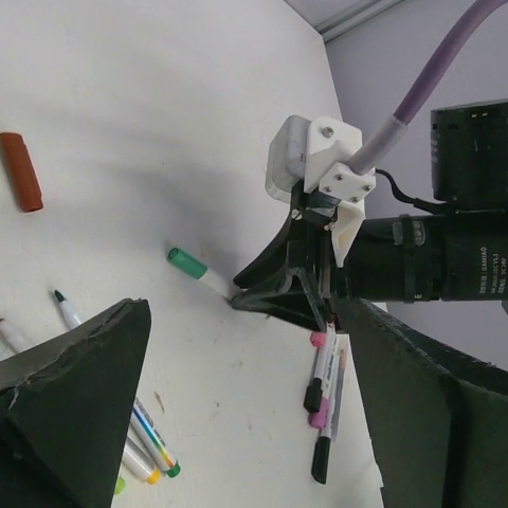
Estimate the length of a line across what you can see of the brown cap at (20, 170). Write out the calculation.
True size ≈ 4.2 cm
Opposite edges: (9, 132), (33, 210)
Size in the image = √((33 − 9)² + (210 − 132)²) = 82 px
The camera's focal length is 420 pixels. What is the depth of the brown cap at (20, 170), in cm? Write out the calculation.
Depth = focal length × true size / size in the image = 420 × 4.2 / 82 = 21.5 cm
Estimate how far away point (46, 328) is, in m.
0.218
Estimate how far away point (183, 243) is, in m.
0.318
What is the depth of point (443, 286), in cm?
25.3
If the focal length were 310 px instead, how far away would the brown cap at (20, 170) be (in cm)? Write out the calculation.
Depth = focal length × true size / size in the image = 310 × 4.2 / 82 = 15.9 cm
